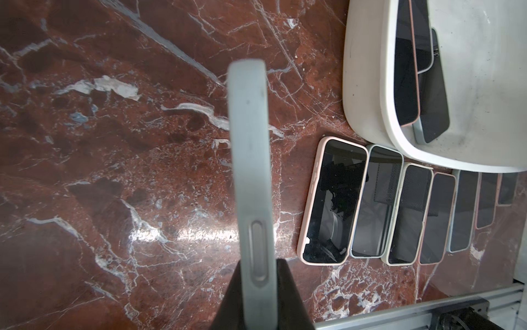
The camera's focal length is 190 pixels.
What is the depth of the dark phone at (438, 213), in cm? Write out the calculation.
Real size ≈ 14.7 cm
Edges: (430, 263), (446, 174)
Size in the image = sqrt((446 - 430)^2 + (263 - 174)^2) = 90 px
Depth = focal length * real size / size in the image = 190 * 14.7 / 90 = 31.0 cm
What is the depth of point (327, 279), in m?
0.26
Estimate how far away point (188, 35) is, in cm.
17.0
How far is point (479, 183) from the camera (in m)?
0.35
